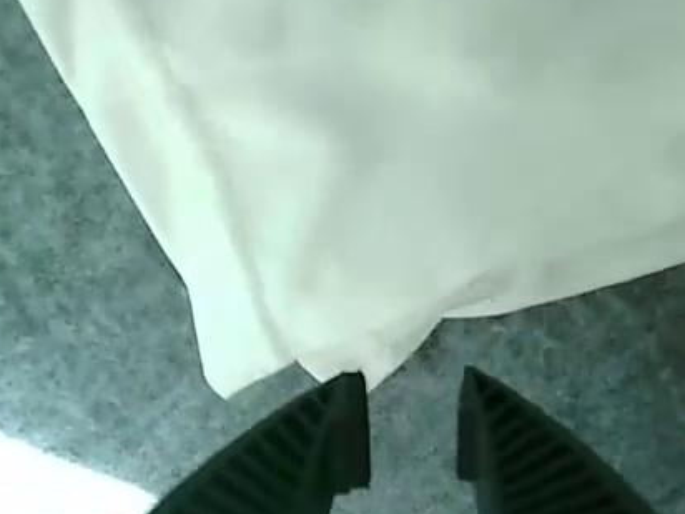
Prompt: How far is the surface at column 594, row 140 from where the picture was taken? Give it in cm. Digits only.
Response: 16

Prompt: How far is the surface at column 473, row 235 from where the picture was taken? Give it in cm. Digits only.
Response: 17

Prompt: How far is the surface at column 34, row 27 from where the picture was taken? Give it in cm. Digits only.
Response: 15

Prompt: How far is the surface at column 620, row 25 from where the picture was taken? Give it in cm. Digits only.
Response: 15

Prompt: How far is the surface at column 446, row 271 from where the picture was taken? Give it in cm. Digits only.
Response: 18

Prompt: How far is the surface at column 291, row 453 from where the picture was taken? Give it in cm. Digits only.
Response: 11

